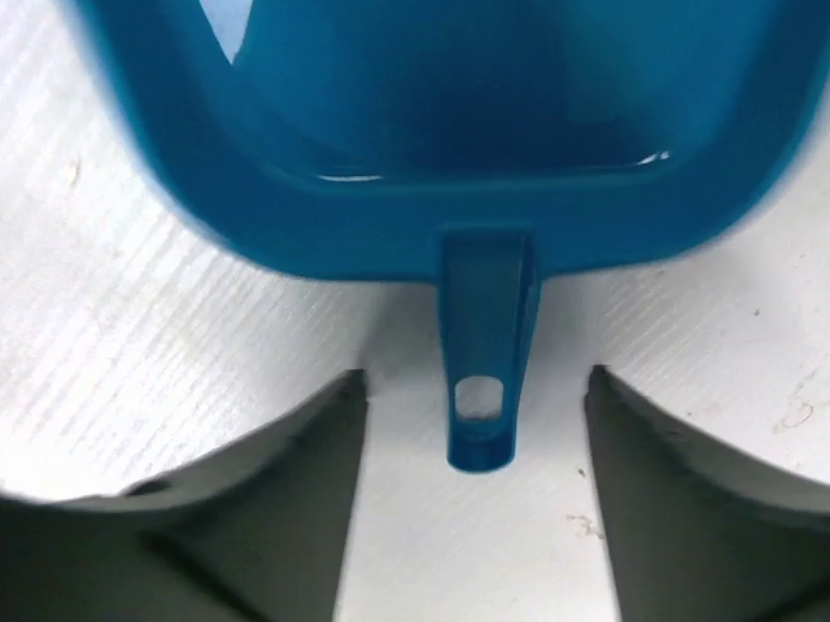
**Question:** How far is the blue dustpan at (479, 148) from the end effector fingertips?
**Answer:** 5.9 cm.

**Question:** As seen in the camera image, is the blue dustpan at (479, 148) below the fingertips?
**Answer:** No.

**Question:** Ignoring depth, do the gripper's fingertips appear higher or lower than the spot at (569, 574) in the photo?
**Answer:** Higher.

